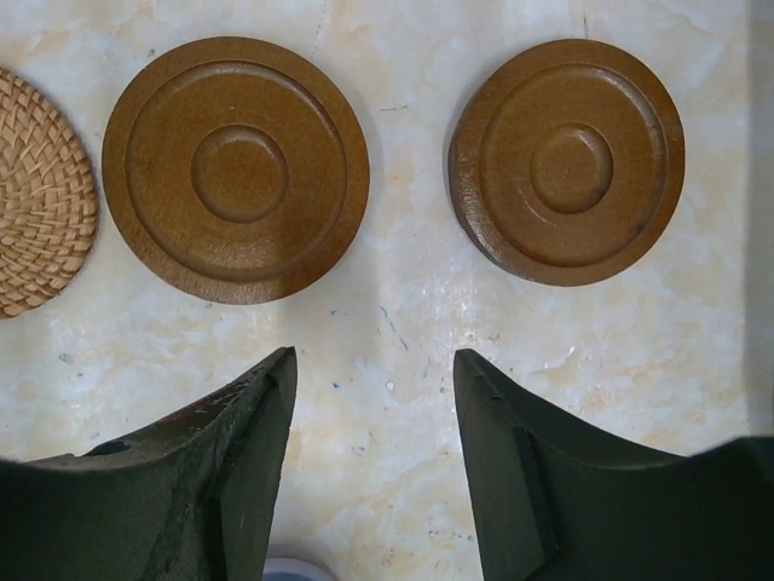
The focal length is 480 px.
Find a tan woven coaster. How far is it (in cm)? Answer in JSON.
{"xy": [46, 187], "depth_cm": 19.5}
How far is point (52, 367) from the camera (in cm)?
21.0
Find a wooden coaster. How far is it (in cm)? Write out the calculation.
Location: (569, 151)
Edge pixels: (498, 264), (639, 62)
Size in the image = √((639 - 498)² + (264 - 62)²) = 246 px
Physical size ≈ 11.0 cm
Depth = focal length × physical size / size in the image = 480 × 11.0 / 246 = 21.5 cm
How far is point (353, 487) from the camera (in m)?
0.234
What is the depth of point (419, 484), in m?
0.237
